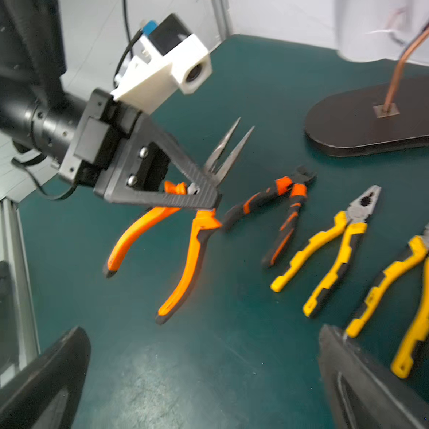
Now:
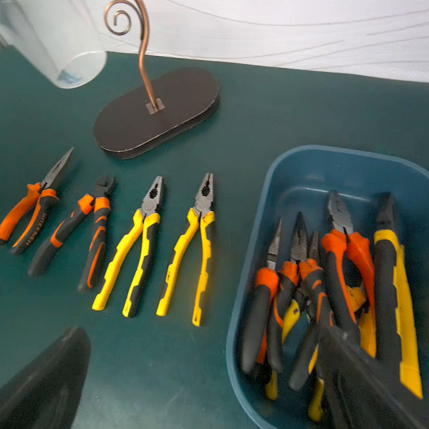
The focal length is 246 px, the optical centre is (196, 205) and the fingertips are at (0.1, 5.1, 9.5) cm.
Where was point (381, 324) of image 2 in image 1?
out of view
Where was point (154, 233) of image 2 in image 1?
[356, 242]
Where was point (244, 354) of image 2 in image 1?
out of view
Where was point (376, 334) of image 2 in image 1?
out of view
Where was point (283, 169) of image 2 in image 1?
out of view
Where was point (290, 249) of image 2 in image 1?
out of view
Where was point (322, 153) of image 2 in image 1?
out of view
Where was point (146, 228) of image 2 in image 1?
[350, 235]
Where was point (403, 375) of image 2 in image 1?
out of view
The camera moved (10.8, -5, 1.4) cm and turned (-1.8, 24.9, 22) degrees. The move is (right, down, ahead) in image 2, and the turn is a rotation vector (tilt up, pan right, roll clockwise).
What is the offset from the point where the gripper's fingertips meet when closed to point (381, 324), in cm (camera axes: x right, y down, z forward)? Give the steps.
Same point in image 1: out of view, so can't triangulate
Depth ≈ 20.5 cm
Right of the camera ≈ 15.4 cm
Down from the camera ≈ 9.3 cm
From the fingertips = (right, down, depth) - fingertips = (15.4, 9.3, 20.5) - (0.1, 5.1, 9.5) = (15.3, 4.2, 11.0) cm
Would closing now pinch that exact spot? no
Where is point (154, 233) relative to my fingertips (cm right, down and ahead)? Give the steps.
Same point in image 1: (356, 242)
Lens distortion: small
Corrected for the turn = (356, 242) rotated by (1.8, -24.9, -22) degrees = (234, 195)
Parallax in x = 234 - 154 = 80 px
Pixels from centre = 234 - 196 = 38 px
Depth = (focal length · move right - pixels from centre · move ahead) / parallax = (246 · 10.8 - 38 · 1.4) / 80 = (2656.8 - 53.2) / 80 = 2603.6 / 80 = 32.5 cm
Right of the camera ≈ -5.6 cm
Down from the camera ≈ 3.4 cm
From the fingertips = (right, down, depth) - fingertips = (-5.6, 3.4, 32.5) - (0.1, 5.1, 9.5) = (-5.7, -1.7, 23.0) cm
Would closing now pinch that exact spot? no
